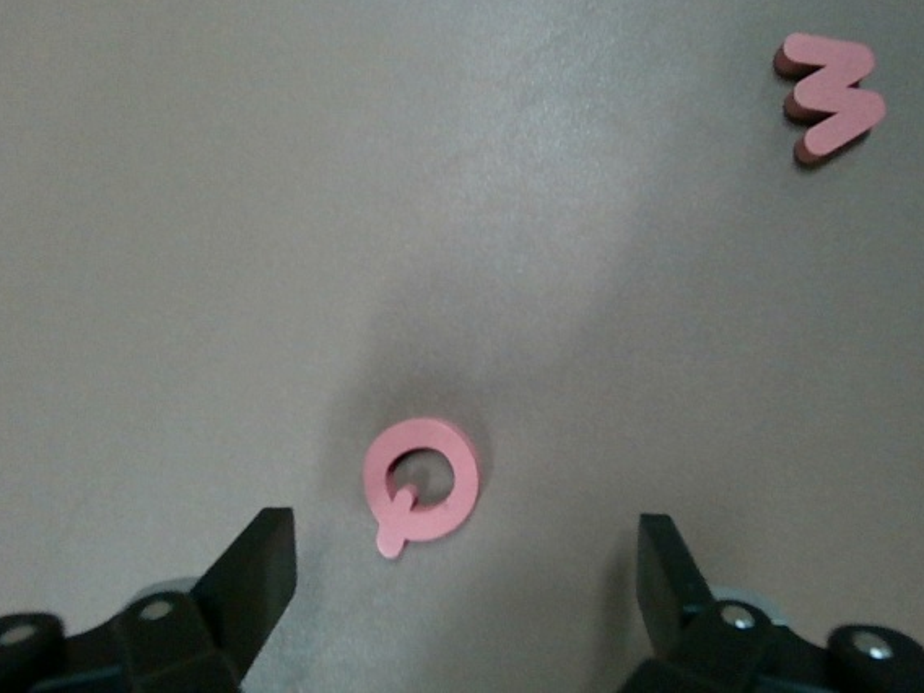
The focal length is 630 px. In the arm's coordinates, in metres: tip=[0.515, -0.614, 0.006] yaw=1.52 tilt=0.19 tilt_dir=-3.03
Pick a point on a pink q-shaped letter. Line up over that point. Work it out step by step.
Pink q-shaped letter: pixel (405, 521)
Where the gripper would land: (471, 534)
Offset right in the image ≈ -0.017 m
Offset up in the image ≈ 0.005 m
Image right, in the arm's axes = (cos(yaw), sin(yaw)) = (cos(1.52), sin(1.52)) = (0.051, 0.999)
Image up, in the arm's axes = (-sin(yaw), cos(yaw)) = (-0.999, 0.051)
Move = offset right * image right + offset up * image up = -0.017 * (0.051, 0.999) + 0.005 * (-0.999, 0.051) = (-0.006, -0.017) m
Target = tip + move = (0.515, -0.614) + (-0.006, -0.017) = (0.509, -0.631) m
Distance to move = sqrt((-0.006)^2 + (-0.017)^2) = 0.018 m
Lined up before the move (within 0.02 m)? 0.018 < 0.02, so yes
